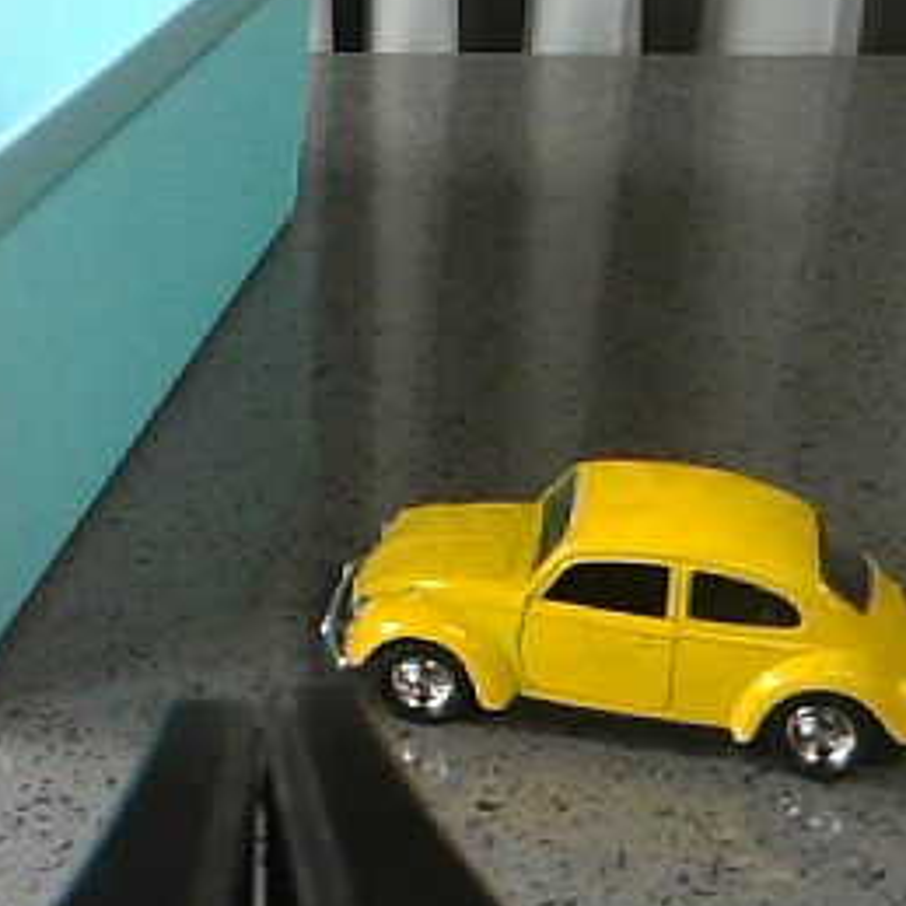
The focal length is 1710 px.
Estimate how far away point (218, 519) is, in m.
0.38
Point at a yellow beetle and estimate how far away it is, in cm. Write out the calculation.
Pixel: (641, 589)
Edges: (637, 716), (674, 463)
Size in the image = √((674 − 637)² + (716 − 463)²) = 256 px
Actual size ≈ 4.6 cm
Depth = focal length × actual size / size in the image = 1710 × 4.6 / 256 = 30.7 cm
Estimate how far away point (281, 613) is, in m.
0.35
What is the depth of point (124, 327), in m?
0.38
